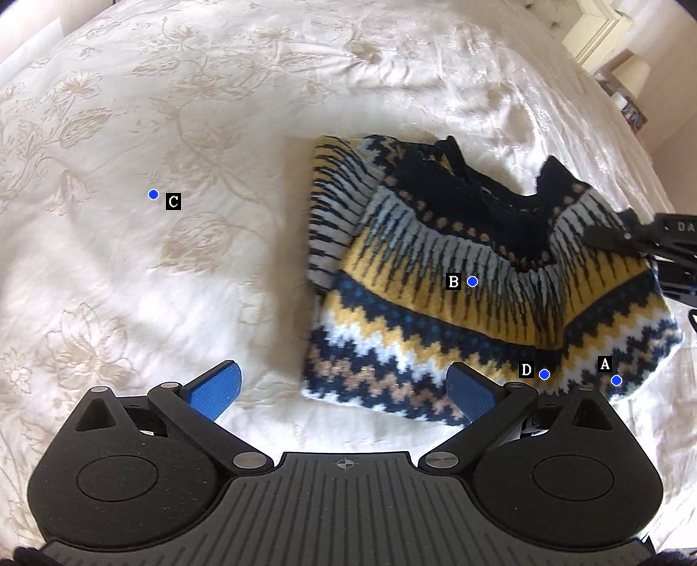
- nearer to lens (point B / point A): point A
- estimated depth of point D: 24.7 centimeters
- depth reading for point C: 20.8 centimeters
